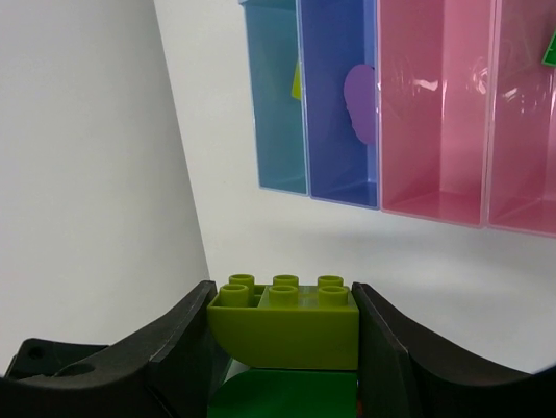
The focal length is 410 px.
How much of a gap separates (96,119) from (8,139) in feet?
0.431

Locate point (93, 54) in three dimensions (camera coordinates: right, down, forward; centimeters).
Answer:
(-30.7, -25.6, 70.0)

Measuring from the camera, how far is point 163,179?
0.770 meters

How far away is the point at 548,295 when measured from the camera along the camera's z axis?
0.877 ft

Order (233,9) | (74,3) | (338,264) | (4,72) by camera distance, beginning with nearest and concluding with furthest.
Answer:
1. (338,264)
2. (233,9)
3. (4,72)
4. (74,3)

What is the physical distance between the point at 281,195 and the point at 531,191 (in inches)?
11.65

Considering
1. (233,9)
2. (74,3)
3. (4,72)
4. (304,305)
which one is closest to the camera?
(304,305)

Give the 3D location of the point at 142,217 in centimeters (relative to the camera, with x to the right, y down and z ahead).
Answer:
(-24.5, 1.6, 75.0)

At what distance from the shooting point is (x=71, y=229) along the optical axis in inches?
26.99

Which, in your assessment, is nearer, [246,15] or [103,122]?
[246,15]

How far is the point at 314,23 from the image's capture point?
316mm

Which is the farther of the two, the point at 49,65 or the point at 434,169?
the point at 49,65

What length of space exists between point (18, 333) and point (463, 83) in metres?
0.708

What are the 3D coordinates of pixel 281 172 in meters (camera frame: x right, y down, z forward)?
(0.004, -0.036, 0.407)

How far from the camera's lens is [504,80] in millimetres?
208

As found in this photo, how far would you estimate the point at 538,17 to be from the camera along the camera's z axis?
0.711 ft

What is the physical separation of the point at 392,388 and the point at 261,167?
324mm

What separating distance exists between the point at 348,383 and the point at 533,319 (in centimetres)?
22.8

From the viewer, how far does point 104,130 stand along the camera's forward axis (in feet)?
2.337

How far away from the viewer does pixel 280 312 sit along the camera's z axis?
121 mm

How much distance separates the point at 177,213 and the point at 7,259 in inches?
10.98

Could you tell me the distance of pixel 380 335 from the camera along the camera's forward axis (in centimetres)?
9.1

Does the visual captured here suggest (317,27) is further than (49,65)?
No
